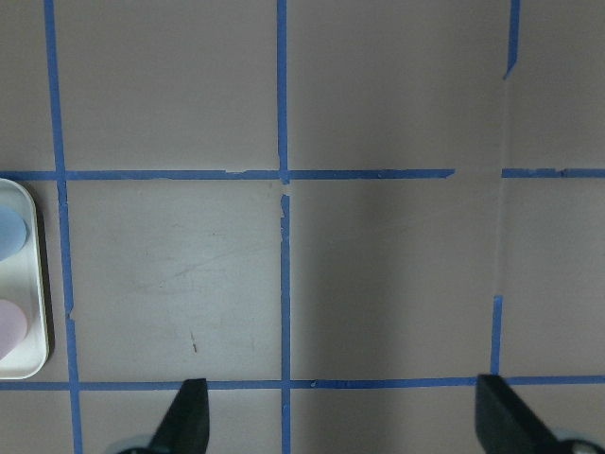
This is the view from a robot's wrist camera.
From the tips of the fingers, how far forward along the approach axis is the pink cup?
About 0.291 m
Do I correct left or right to get aligned with the pink cup?
Left
